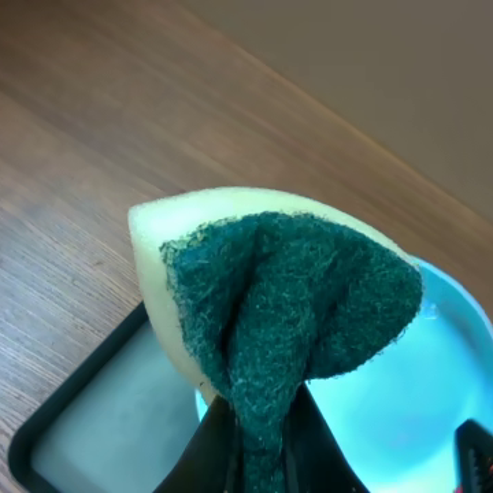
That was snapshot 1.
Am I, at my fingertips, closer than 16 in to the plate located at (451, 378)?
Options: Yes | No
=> Yes
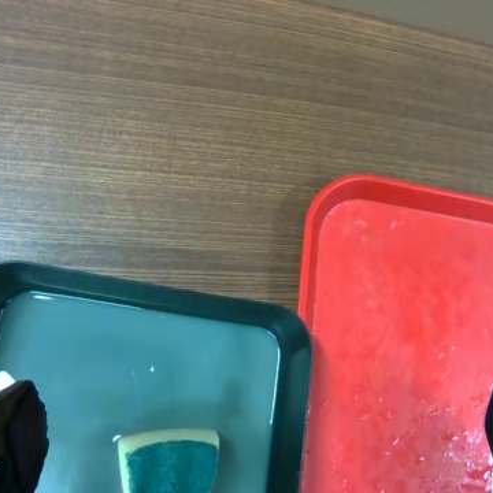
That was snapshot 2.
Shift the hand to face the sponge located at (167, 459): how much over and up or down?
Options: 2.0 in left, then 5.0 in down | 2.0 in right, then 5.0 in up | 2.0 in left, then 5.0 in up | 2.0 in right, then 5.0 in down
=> 2.0 in left, then 5.0 in down
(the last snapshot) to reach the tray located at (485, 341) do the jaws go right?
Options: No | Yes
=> Yes
